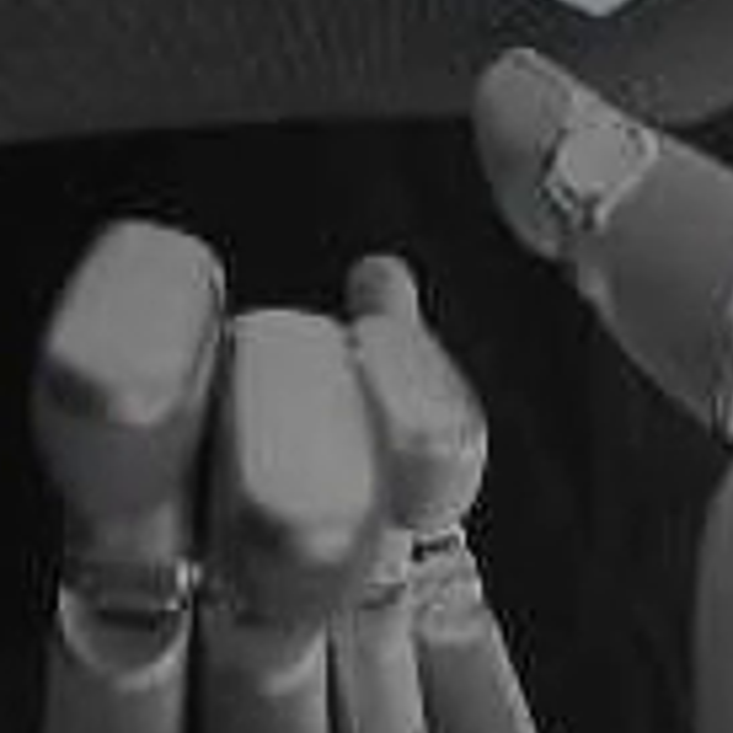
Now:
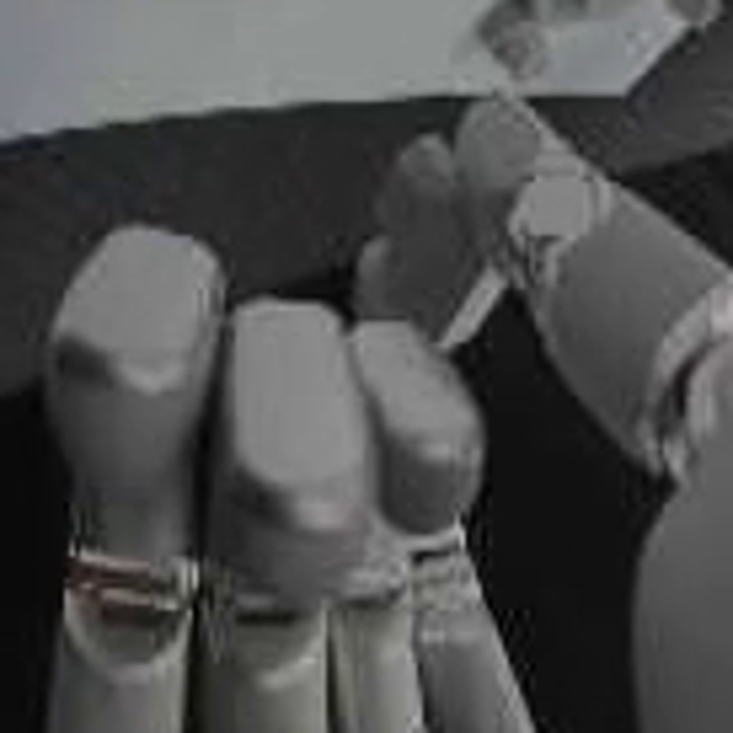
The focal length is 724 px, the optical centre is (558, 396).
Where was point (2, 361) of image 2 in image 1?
out of view
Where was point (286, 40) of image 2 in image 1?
out of view
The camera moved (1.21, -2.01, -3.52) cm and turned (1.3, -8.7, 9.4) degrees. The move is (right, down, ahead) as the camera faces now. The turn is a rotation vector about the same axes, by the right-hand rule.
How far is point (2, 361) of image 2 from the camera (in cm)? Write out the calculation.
Same point in image 1: out of view, so can't triangulate
Depth ~ 20.9 cm
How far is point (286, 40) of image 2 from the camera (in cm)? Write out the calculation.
Same point in image 1: out of view, so can't triangulate
Depth ~ 17.8 cm
